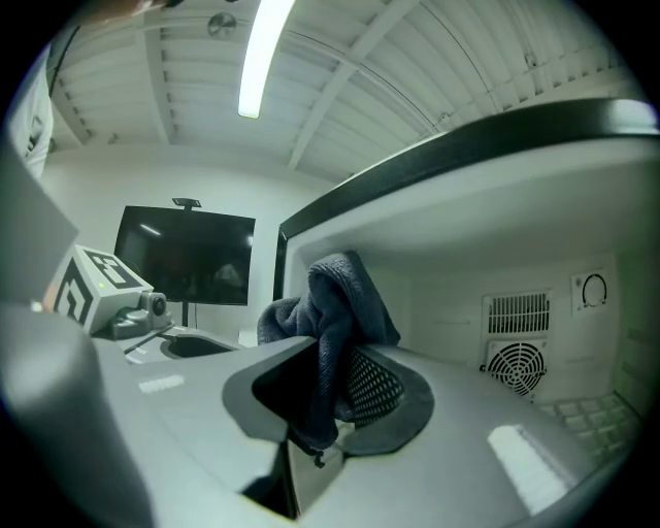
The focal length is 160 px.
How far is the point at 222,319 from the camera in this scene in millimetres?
1210

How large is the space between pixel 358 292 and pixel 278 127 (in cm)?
215.5

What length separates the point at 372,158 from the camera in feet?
6.42

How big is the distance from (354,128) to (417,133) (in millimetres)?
773

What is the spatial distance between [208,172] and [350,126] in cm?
172.0

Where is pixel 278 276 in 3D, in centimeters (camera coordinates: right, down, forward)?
(-4.7, 1.4, 12.7)

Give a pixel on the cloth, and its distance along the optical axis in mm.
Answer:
(347, 295), 90 mm

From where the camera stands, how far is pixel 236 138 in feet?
4.79

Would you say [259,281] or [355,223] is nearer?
[355,223]

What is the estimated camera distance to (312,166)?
83.21 inches

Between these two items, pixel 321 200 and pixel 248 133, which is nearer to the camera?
pixel 321 200

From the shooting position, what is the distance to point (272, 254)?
1598 mm

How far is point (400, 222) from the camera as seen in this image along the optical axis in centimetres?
6.4

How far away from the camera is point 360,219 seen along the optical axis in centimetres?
7.1

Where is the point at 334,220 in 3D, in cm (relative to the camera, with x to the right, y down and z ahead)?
(0.0, -2.2, 8.3)

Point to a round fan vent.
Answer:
[513, 368]

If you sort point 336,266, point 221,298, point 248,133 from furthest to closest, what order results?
point 248,133 > point 221,298 > point 336,266

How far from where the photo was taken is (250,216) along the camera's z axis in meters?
1.55

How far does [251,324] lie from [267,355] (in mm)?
1590
